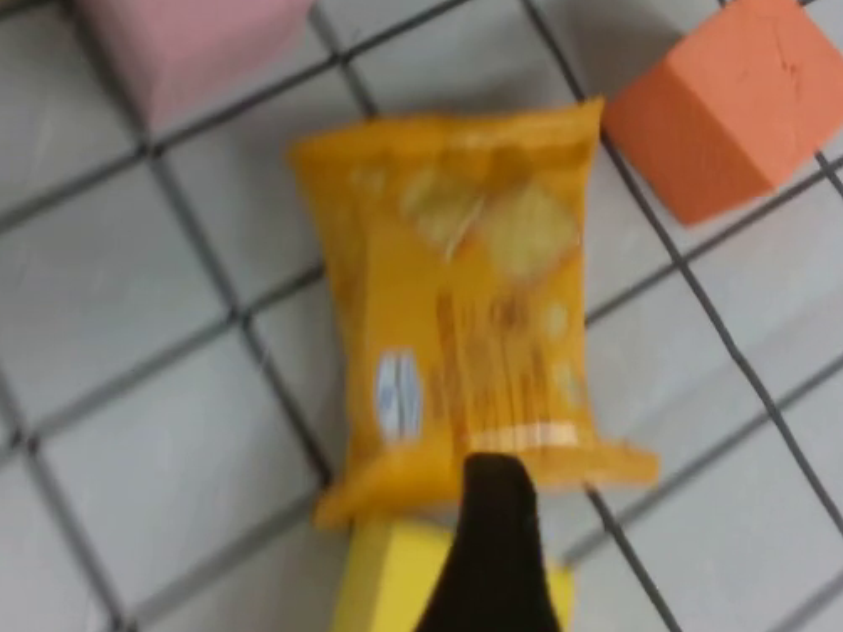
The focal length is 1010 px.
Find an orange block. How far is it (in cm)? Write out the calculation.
Location: (754, 91)
Edges: (681, 40), (791, 176)
Span in the image = √((791 - 681)² + (176 - 40)²) = 175 px
True span ≈ 3.9 cm
Depth = focal length · true span / span in the image = 1010 · 3.9 / 175 = 22.5 cm
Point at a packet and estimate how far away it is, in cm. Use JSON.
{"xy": [449, 217], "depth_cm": 21.4}
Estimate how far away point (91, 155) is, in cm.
22.9
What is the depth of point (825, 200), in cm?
26.8
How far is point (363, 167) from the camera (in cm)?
21.9
